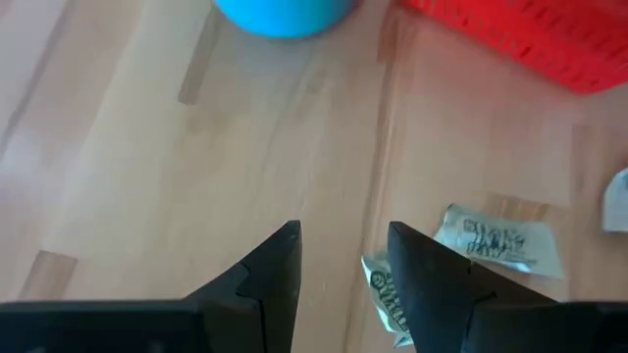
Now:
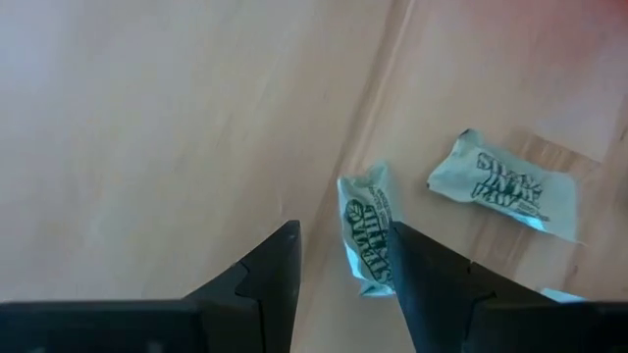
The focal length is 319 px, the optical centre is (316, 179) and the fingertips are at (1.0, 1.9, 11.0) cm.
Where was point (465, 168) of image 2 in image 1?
[456, 233]
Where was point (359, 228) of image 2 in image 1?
[385, 292]
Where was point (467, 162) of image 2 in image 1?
[457, 228]
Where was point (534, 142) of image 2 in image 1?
[509, 202]
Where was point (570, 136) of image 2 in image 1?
[537, 193]
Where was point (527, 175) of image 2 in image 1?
[508, 229]
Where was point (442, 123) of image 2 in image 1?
[431, 201]
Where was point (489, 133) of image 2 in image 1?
[470, 203]
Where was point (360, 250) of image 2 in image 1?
[388, 309]
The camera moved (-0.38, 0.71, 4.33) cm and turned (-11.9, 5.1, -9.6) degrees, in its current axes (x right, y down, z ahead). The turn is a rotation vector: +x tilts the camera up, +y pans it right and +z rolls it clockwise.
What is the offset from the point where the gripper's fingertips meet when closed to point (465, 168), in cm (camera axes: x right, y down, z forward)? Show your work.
In image 1: (456, 233)
Lens distortion: small
With the camera's turn undone = (456, 233) rotated by (11.9, -5.1, 9.6) degrees = (416, 185)
Shift in x = 416 − 465 = -49 px
Pixels from centre = 416 − 316 = 100 px
Depth = (focal length × move right − pixels from centre × move ahead) ÷ shift = (319 × (-0.38) − 100 × 4.33) ÷ (-49) = (-121.22 − 433) ÷ (-49) = -554.22 ÷ (-49) = 11.3 cm
Right of the camera = (x − centre x) × depth ÷ focal length = (465 − 316) × 11.3 ÷ 319 = 5.3 cm
Down from the camera = (y − centre y) × depth ÷ focal length = (168 − 179) × 11.3 ÷ 319 = -0.4 cm
From the fingertips = (right, down, depth) − fingertips = (5.3, -0.4, 11.3) − (1.0, 1.9, 11.0) = (4.3, -2.3, 0.3) cm
Between the fingers? no
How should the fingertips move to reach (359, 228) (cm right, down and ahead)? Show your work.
In image 1: (385, 292)
Lens distortion: small
With the camera's turn undone = (385, 292) rotated by (11.9, -5.1, 9.6) degrees = (340, 228)
Shift in x = 340 − 359 = -19 px
Pixels from centre = 340 − 316 = 24 px
Depth = (focal length × move right − pixels from centre × move ahead) ÷ shift = (319 × (-0.38) − 24 × 4.33) ÷ (-19) = (-121.22 − 103.92) ÷ (-19) = -225.14 ÷ (-19) = 11.8 cm
Right of the camera = (x − centre x) × depth ÷ focal length = (359 − 316) × 11.8 ÷ 319 = 1.6 cm
Down from the camera = (y − centre y) × depth ÷ focal length = (228 − 179) × 11.8 ÷ 319 = 1.8 cm
From the fingertips = (right, down, depth) − fingertips = (1.6, 1.8, 11.8) − (1.0, 1.9, 11.0) = (0.6, -0.1, 0.8) cm
Between the fingers? maybe
